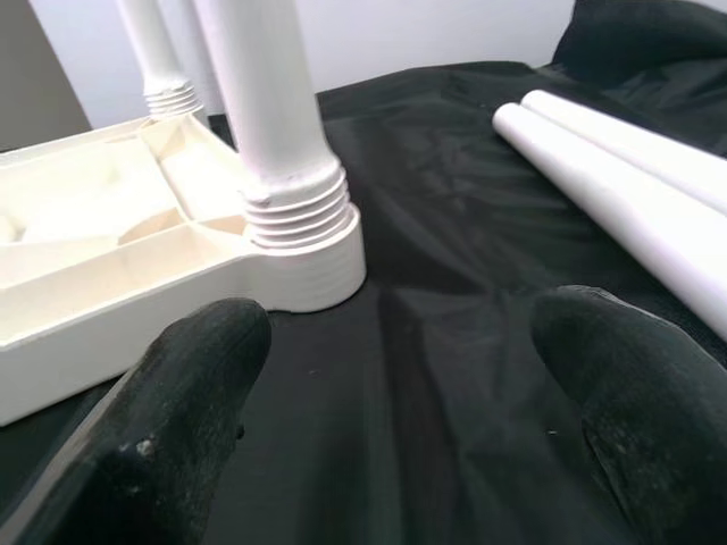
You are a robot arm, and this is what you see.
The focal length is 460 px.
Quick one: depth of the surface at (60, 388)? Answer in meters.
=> approx. 0.192 meters
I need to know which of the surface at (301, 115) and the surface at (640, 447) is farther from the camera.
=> the surface at (301, 115)
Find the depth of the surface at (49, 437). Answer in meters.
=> approx. 0.186 meters
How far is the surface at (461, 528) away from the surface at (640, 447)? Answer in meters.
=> approx. 0.087 meters
